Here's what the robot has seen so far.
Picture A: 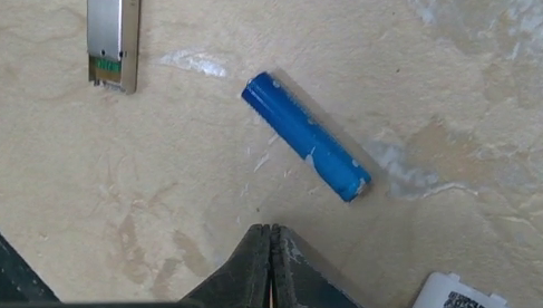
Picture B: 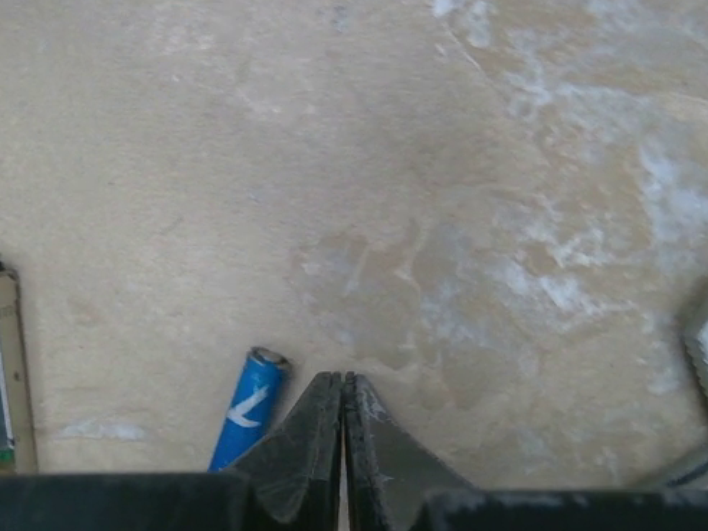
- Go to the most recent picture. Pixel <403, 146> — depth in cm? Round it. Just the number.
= 15
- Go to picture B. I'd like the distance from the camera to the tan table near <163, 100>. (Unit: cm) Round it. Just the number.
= 15
